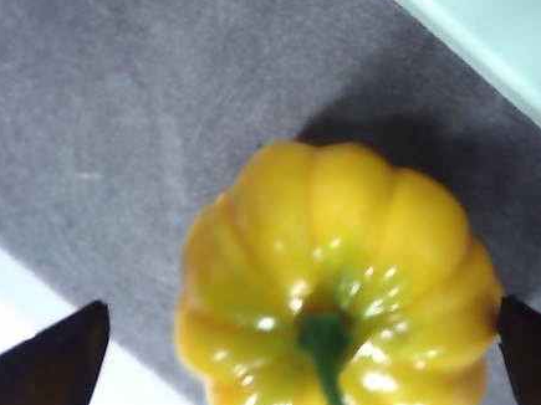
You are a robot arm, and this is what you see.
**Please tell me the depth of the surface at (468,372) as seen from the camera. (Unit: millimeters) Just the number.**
123

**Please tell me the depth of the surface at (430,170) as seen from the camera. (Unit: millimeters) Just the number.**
161

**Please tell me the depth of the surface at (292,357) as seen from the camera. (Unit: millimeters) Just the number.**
125

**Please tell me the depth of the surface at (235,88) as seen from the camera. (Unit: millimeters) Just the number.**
168

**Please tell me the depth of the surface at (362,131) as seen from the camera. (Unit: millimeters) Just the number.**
162

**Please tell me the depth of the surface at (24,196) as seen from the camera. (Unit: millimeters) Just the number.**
194

